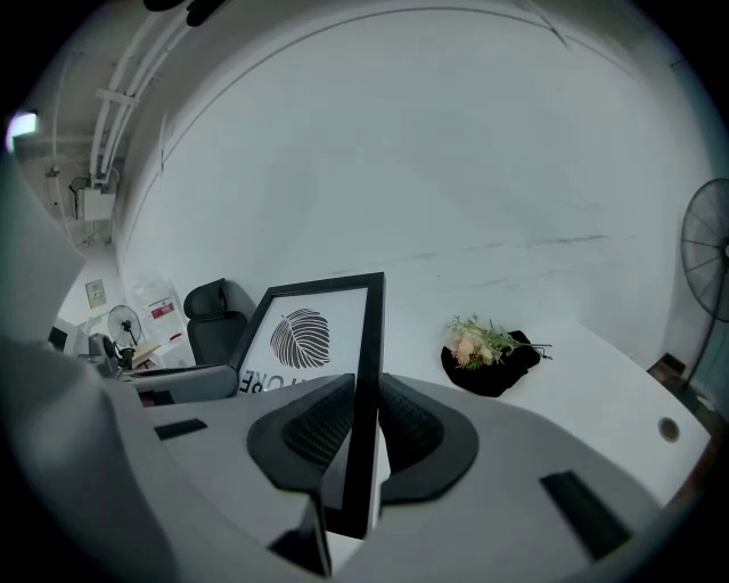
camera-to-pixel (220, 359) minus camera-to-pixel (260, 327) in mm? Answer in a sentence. The distance from the camera to pixel (220, 359) exceeds that to pixel (260, 327) by 468 millimeters.
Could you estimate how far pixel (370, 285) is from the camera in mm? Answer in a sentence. Relative to the camera, pixel (370, 285) sits at a depth of 156 millimeters.
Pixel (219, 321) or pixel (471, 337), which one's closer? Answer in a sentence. Between pixel (471, 337) and pixel (219, 321), the lens is nearest to pixel (471, 337).
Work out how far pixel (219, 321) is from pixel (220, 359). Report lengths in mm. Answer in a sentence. The Euclidean distance from pixel (219, 321) to pixel (220, 359) measures 180 millimeters.
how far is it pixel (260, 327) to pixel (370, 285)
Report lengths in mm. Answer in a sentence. Measured in 3D, the distance from pixel (260, 327) to pixel (370, 285) is 120 millimeters.
